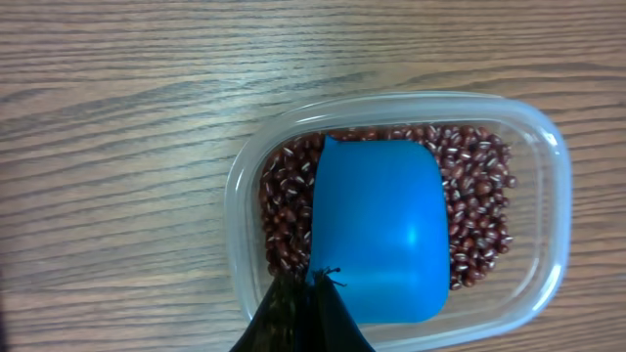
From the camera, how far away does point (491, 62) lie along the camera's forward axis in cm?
21.1

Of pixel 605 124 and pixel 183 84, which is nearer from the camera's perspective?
pixel 183 84

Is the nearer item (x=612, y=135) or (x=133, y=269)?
(x=133, y=269)

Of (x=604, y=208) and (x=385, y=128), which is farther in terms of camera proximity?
(x=604, y=208)

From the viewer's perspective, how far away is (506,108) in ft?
0.447

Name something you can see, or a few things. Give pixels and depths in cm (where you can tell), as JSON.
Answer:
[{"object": "dark red beans", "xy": [284, 204], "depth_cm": 16.8}, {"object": "small blue scoop", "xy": [380, 230]}, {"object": "clear tub", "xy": [548, 155]}]

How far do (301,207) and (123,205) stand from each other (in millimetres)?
113

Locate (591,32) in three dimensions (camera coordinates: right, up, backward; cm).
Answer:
(19.5, 9.8, -21.8)

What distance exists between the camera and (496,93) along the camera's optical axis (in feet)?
0.705

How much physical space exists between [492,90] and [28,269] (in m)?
0.318

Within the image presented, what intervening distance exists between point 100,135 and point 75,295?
10.2 cm

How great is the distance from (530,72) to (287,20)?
16.9 centimetres

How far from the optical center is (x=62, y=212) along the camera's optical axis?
18.9 cm

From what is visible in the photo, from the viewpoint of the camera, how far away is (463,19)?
205mm

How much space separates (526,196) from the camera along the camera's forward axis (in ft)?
0.751

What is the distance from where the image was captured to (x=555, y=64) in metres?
0.218

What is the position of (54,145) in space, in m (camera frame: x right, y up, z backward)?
(-0.150, 0.017, -0.184)

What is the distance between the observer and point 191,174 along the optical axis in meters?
0.196
